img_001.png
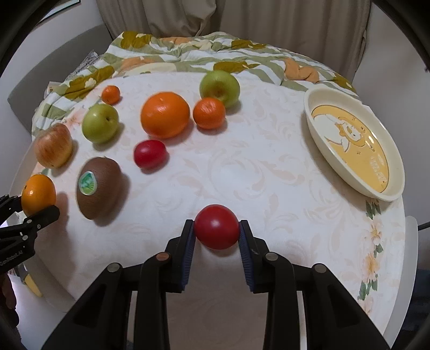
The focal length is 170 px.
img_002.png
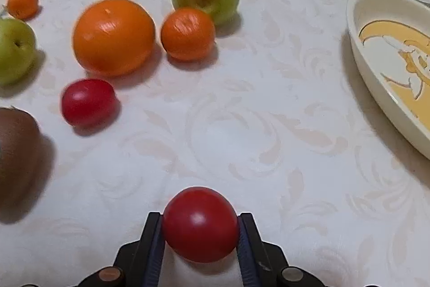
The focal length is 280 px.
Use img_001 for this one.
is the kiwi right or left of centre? left
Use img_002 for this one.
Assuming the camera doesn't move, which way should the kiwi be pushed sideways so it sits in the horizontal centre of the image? right
